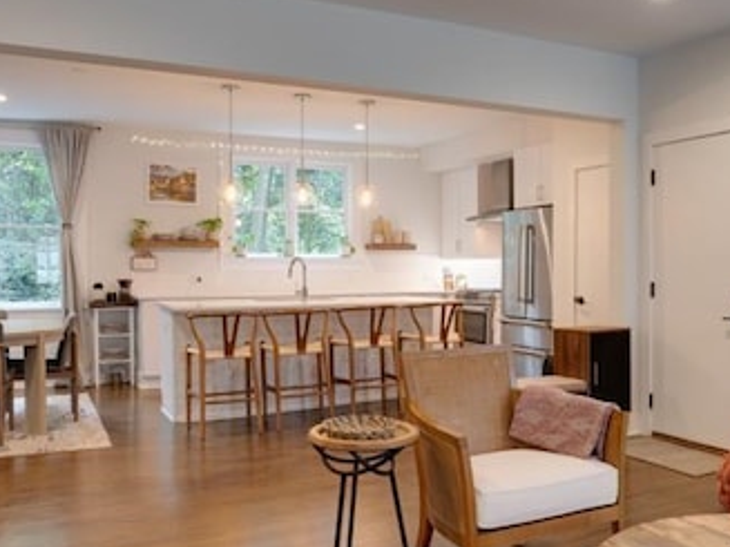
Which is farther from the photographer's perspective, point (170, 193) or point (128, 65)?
point (170, 193)

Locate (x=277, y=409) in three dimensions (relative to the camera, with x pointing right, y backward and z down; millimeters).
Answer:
(-648, -6084, 1033)

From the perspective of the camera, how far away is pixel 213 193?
9.05 meters

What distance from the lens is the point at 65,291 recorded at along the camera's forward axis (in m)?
8.53

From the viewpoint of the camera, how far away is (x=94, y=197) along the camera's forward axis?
864 centimetres

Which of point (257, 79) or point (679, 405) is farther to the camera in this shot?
point (679, 405)

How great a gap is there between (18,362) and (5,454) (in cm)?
138

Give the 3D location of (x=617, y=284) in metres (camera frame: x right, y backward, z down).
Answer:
(1.86, -5.50, 0.08)

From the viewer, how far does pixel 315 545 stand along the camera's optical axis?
11.9ft

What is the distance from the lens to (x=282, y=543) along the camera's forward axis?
368 cm

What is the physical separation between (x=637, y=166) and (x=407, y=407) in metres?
3.12

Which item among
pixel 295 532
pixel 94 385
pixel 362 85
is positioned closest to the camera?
pixel 295 532

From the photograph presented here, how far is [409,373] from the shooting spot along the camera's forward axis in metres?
3.34

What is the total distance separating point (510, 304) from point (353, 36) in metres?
3.60

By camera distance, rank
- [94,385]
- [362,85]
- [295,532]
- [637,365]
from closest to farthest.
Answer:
1. [295,532]
2. [362,85]
3. [637,365]
4. [94,385]

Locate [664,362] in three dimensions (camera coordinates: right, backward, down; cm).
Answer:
(213, -533, 63)

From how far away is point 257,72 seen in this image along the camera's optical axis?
4231 mm

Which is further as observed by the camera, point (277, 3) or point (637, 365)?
point (637, 365)

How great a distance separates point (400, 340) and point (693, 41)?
3440mm

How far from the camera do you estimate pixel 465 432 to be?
3.43 m

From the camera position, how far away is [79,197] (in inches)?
338

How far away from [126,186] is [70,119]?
0.91 metres

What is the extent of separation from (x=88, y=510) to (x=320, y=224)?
5.65m
